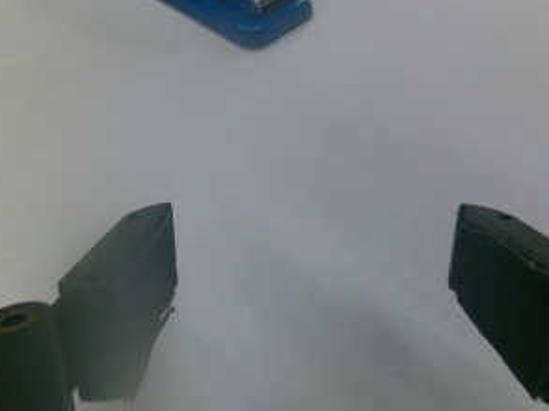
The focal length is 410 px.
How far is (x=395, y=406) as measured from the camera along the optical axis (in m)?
0.12

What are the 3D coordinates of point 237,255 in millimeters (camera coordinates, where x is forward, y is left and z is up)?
(145, 13, -18)

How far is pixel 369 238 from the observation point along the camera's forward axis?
0.480ft

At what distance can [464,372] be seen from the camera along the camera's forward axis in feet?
0.40

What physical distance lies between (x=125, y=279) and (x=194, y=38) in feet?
0.58

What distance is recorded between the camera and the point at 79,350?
6.5 cm

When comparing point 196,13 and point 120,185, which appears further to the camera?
point 196,13

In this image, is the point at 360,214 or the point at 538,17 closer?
the point at 360,214

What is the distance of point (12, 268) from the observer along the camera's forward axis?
0.15 metres

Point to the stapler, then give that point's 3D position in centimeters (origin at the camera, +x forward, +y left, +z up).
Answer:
(231, 2), at (20.5, 2.2, 10.4)

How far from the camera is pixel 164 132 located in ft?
0.58

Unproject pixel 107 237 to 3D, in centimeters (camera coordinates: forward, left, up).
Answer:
(8.1, 3.3, -0.6)

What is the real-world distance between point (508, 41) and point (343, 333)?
17.5 cm

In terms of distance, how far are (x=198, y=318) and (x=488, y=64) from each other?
178 mm

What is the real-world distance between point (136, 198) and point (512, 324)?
13.3 centimetres

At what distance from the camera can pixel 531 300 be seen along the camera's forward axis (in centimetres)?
7.1

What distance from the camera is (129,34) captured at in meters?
0.22

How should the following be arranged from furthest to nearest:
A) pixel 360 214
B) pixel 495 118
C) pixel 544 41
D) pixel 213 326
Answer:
pixel 544 41 → pixel 495 118 → pixel 360 214 → pixel 213 326
